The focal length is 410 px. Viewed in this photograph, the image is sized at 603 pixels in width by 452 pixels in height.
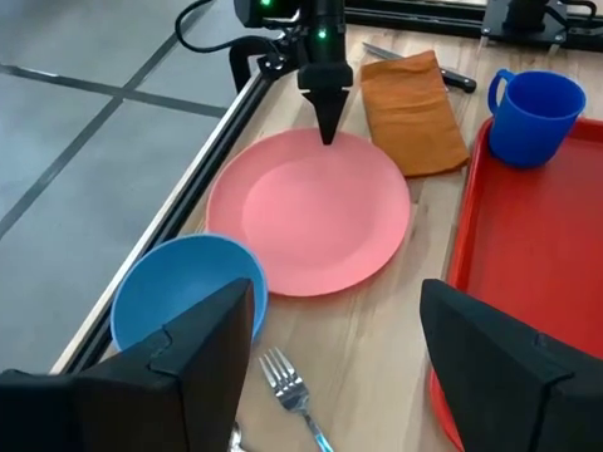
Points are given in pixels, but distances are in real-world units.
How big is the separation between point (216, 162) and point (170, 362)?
53.5 centimetres

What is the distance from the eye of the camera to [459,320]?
84 mm

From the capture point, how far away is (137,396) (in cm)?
4.8

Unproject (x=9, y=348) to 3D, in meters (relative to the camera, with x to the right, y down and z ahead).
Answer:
(-0.986, 0.414, 1.367)

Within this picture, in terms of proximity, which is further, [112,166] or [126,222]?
[112,166]

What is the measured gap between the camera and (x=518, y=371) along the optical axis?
0.07 meters

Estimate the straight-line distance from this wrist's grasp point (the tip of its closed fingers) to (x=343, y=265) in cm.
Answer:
36.1

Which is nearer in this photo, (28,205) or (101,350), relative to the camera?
(101,350)

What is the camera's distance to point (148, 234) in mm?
508

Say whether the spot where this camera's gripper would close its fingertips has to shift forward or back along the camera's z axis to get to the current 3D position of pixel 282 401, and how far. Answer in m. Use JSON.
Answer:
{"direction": "forward", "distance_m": 0.279}

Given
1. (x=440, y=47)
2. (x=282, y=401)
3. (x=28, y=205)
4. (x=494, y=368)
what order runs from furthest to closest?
(x=28, y=205), (x=440, y=47), (x=282, y=401), (x=494, y=368)

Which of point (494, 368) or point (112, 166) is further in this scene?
point (112, 166)

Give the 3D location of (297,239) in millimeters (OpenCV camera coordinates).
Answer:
(-5, 16, 496)

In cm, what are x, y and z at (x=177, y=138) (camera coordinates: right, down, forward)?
(-56.6, -39.9, 186.9)

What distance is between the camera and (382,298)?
1.453 feet

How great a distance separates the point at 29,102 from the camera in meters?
2.15

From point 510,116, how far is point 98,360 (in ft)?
1.76

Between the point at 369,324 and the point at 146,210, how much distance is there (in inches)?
55.73

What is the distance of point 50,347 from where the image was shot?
4.444 feet

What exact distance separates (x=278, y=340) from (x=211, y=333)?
1.207 ft

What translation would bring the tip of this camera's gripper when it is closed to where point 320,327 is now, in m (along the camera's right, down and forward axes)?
(0.009, 0.087, 0.322)

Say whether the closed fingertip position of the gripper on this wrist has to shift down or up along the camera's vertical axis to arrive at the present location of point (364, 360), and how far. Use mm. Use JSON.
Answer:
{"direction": "down", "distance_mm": 116}

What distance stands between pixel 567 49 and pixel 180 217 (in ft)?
2.17

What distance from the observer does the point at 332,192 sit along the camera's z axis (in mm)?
532

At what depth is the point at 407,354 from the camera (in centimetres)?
40.6

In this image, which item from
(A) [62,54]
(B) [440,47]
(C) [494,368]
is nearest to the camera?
(C) [494,368]

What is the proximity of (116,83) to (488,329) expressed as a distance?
8.049ft
